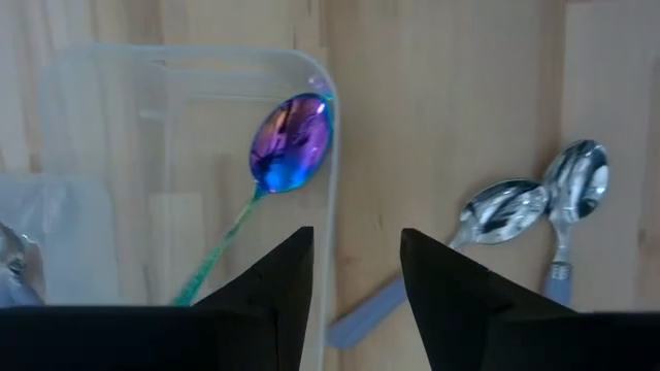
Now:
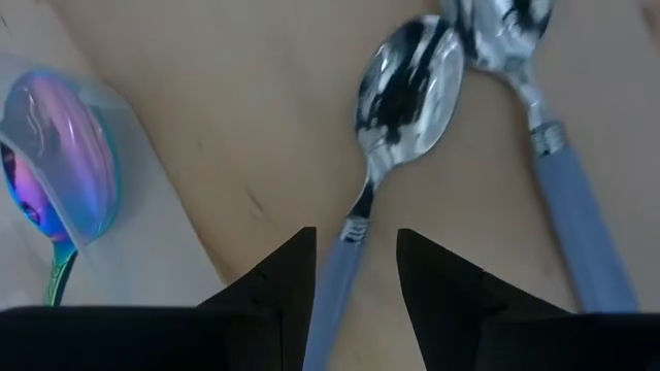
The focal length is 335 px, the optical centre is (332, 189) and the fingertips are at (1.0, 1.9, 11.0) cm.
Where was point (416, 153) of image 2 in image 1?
[492, 241]
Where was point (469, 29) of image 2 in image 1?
[553, 198]
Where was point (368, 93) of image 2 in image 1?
[486, 201]
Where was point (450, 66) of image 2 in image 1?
[534, 211]
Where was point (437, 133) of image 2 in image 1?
[507, 237]
